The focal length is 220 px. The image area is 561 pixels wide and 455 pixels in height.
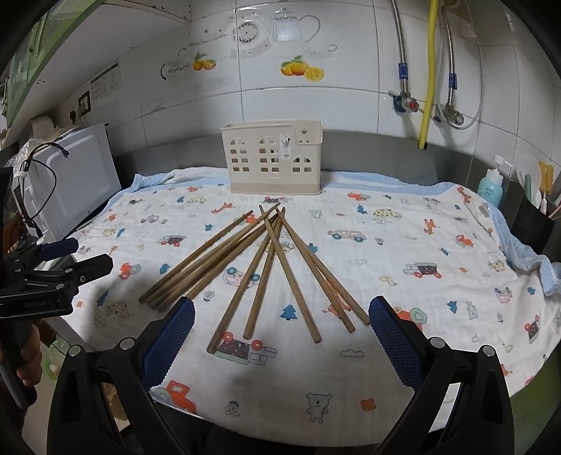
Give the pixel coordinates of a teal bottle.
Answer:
[491, 187]

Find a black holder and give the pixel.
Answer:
[535,221]

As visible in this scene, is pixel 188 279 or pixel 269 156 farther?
pixel 269 156

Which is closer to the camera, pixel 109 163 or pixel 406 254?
pixel 406 254

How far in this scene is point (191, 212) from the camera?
394 millimetres

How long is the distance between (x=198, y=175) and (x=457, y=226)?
0.61m

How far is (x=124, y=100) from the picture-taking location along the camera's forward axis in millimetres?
443

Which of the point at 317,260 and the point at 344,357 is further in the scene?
the point at 317,260

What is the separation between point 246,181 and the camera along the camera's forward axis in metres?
0.43

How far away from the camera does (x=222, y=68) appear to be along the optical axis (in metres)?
0.40

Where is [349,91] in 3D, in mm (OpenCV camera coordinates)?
(162, -343, 399)

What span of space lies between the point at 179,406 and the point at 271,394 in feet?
0.27

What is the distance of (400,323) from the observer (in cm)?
7.8

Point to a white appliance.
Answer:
(77, 186)

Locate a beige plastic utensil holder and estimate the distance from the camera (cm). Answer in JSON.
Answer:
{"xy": [274, 163], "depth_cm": 39.4}

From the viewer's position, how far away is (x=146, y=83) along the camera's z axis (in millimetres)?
414

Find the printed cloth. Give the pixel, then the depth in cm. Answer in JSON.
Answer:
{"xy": [403, 252], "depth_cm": 27.1}

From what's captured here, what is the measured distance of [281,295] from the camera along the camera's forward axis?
0.23 m

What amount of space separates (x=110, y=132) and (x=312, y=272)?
0.80 m

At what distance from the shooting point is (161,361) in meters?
0.07

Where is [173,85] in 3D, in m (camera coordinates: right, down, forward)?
(-0.291, -0.417, 0.423)

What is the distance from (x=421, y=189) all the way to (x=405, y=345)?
0.50m
